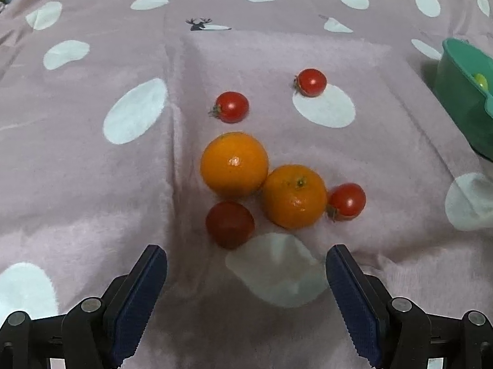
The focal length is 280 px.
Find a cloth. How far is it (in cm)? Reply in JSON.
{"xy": [64, 165], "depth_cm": 19.9}
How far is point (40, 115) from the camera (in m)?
0.228
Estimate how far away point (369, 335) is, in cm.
6.8
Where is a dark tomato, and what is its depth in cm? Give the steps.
Pixel: (228, 222)
Edge pixels: (212, 207), (246, 241)
Span in the image = √((246 - 212)² + (241 - 207)²) = 48 px
True span ≈ 3.0 cm
Depth = focal length × true span / span in the image = 280 × 3.0 / 48 = 17.5 cm
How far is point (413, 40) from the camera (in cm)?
42.7
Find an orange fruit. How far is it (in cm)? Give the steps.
Pixel: (233, 162)
Edge pixels: (200, 165), (267, 165)
Span in the image = 267 - 200 = 67 px
True span ≈ 4.4 cm
Depth = focal length × true span / span in the image = 280 × 4.4 / 67 = 18.4 cm
